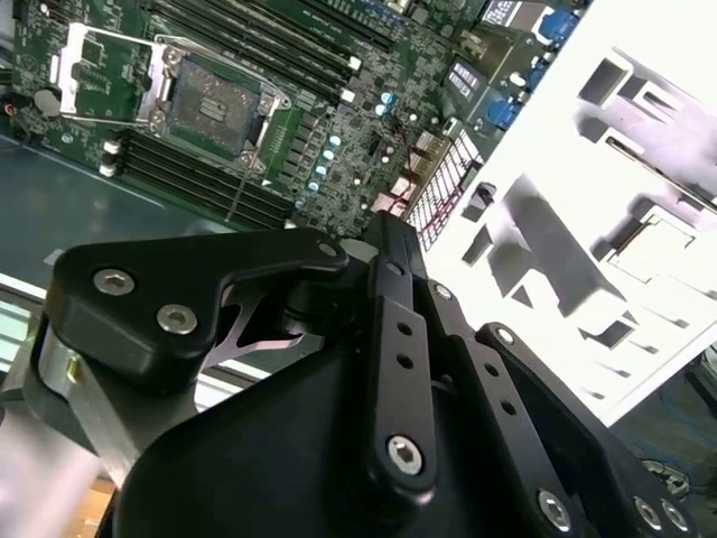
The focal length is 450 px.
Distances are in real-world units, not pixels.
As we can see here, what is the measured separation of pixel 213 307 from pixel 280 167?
28.8cm

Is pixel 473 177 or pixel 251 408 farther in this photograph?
pixel 473 177

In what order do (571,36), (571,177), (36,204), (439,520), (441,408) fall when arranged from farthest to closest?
(571,177) > (36,204) > (571,36) > (441,408) > (439,520)

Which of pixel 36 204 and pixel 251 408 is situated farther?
pixel 36 204

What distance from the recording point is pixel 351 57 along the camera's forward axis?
0.292 meters

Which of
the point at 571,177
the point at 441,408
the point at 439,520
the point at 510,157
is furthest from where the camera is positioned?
the point at 571,177

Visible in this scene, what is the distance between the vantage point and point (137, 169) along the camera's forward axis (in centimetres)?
35.7

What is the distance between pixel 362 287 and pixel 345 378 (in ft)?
0.116

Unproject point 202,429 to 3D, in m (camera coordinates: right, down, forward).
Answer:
(-0.022, 0.023, 0.063)

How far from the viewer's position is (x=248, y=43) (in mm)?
306

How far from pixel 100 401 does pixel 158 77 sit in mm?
305

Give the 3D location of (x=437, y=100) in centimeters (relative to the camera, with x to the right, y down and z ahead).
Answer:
(5.9, -12.0, 32.3)

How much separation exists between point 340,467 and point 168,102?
33.1cm

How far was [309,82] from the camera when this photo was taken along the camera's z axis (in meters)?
0.319

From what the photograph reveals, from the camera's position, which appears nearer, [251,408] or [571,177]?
[251,408]

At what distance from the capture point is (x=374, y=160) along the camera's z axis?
348 millimetres

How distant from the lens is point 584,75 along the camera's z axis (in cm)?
17.3

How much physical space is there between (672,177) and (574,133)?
9.5 centimetres

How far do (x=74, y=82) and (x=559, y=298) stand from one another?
33.9 centimetres

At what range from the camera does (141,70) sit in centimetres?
32.0

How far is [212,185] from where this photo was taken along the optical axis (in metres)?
0.363

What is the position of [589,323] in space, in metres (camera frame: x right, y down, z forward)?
(0.141, 0.035, 0.268)

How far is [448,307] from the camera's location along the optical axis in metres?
0.123
